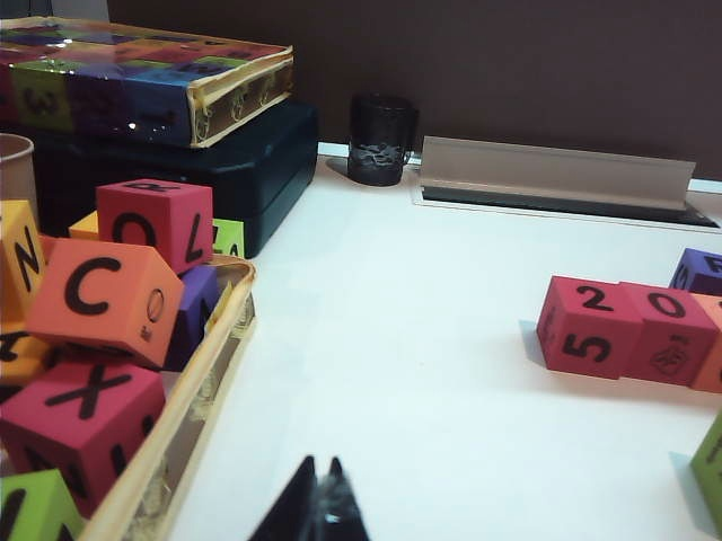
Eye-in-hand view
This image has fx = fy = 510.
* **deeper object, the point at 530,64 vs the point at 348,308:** the point at 530,64
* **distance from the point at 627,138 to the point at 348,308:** 0.53 m
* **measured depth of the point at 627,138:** 0.71 m
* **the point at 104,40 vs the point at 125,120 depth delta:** 0.14 m
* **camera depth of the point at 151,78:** 0.43 m
